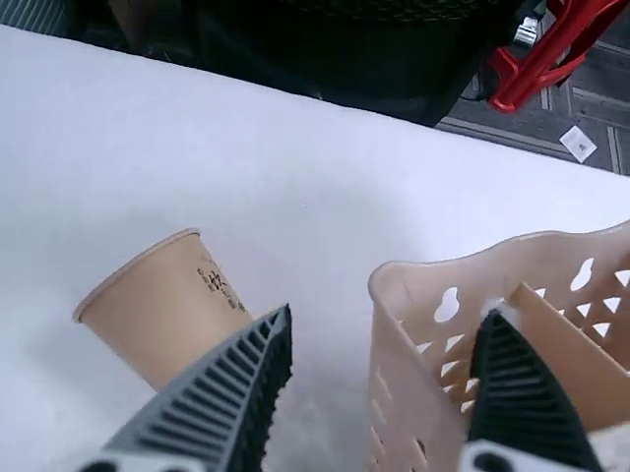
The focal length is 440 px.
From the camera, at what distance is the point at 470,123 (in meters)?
1.31

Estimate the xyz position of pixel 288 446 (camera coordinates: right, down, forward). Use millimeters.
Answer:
(-15, 121, 259)

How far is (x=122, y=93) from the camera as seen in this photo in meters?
0.32

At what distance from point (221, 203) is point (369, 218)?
102 mm

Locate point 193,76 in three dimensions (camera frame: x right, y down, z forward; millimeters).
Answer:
(-90, -119, 328)

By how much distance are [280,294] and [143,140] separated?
14.2cm

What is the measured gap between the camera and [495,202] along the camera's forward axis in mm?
331

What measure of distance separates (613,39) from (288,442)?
1.82 meters

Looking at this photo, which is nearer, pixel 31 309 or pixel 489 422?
pixel 489 422

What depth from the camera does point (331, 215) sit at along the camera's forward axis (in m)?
0.31

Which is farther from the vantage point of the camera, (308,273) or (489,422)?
(308,273)

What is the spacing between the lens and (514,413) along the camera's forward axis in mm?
84

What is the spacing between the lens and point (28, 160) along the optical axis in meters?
0.29

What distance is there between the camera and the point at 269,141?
0.32 m

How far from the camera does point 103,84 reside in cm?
31.6

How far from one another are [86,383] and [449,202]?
0.26 m

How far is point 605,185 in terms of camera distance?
0.35m

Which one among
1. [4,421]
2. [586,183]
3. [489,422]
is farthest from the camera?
[586,183]

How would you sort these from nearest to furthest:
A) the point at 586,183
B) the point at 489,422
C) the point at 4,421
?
the point at 489,422, the point at 4,421, the point at 586,183

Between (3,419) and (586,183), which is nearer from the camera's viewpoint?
(3,419)

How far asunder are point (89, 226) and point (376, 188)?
193 mm

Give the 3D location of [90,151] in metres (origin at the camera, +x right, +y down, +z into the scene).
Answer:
(-0.151, -0.058, 0.298)

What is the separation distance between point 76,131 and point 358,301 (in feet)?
0.73
